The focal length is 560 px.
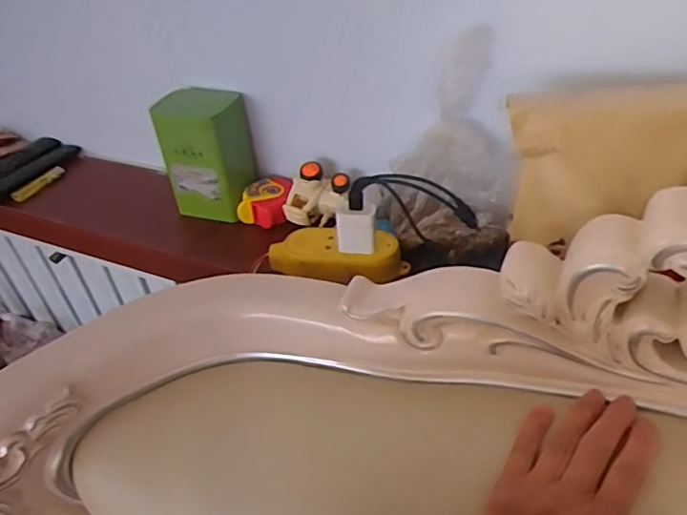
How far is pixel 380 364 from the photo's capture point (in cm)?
49.8

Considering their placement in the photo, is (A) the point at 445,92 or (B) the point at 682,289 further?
(A) the point at 445,92

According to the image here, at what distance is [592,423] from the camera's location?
14.71 inches

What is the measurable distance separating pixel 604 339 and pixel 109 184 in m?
0.720

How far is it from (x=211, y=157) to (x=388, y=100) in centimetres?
20.9

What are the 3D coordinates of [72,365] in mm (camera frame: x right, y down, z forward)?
(-242, 96, 499)

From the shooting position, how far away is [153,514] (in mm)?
558

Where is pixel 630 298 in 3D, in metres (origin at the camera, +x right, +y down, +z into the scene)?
(0.185, 0.026, 0.362)

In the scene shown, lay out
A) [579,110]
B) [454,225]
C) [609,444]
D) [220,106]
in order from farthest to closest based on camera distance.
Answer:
[220,106] → [454,225] → [579,110] → [609,444]

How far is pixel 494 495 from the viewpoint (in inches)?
14.81

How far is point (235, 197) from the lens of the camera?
2.225 feet

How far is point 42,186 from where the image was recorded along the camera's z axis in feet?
2.608

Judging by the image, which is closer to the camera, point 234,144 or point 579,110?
point 579,110

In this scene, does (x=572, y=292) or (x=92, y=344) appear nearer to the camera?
(x=572, y=292)

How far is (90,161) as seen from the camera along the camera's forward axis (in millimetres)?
813

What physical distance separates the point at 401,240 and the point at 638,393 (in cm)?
26.5

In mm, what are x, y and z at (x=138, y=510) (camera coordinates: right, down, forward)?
(-202, 250, 553)

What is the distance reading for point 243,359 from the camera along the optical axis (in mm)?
545

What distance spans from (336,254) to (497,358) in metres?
0.207

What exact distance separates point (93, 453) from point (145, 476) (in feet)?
0.179

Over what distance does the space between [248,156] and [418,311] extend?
324 mm

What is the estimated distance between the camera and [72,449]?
19.99 inches

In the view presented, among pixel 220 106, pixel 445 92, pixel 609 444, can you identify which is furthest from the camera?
pixel 220 106
